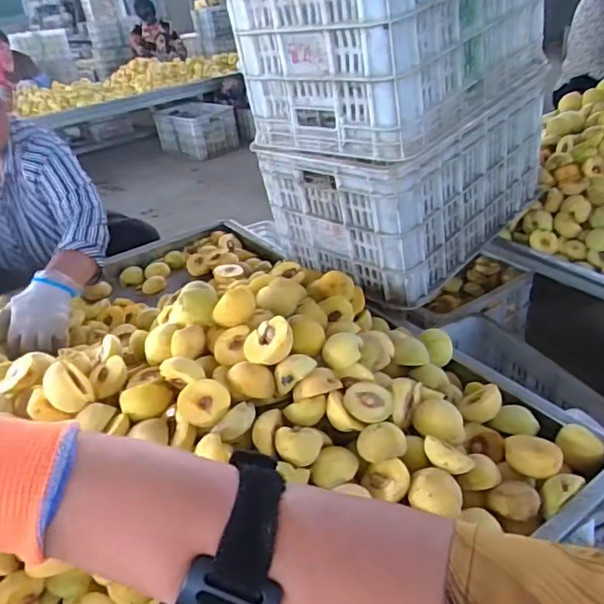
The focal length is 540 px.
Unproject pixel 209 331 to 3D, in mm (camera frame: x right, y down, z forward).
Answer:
(-133, 42, 776)

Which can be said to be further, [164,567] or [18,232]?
[18,232]

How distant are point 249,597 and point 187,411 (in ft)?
1.51

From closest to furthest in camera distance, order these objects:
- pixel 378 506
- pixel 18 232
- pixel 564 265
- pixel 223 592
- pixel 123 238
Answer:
pixel 223 592 < pixel 378 506 < pixel 564 265 < pixel 18 232 < pixel 123 238

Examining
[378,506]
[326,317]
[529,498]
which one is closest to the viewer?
[378,506]

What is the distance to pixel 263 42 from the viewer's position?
912 mm

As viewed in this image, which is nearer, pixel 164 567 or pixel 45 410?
pixel 164 567

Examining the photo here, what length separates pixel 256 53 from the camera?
93.2 cm

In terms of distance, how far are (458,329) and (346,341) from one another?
2.275 feet

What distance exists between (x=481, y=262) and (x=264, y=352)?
1.07 m

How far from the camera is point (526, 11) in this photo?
3.539ft

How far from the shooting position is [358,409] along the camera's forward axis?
0.68 m

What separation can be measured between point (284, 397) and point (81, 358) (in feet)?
0.96

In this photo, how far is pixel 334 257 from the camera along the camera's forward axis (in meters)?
1.05

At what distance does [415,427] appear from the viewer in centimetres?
70.7

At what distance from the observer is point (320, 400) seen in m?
0.68

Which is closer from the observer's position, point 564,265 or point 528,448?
point 528,448

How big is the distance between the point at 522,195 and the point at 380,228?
483mm

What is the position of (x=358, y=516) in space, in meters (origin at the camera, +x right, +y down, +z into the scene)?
(0.023, 0.087, 0.219)

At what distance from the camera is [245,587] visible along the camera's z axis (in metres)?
0.20

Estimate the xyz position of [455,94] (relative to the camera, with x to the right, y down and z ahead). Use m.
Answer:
(0.263, -0.355, 0.921)

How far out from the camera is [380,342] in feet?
2.51

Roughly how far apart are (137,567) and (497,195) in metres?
1.09
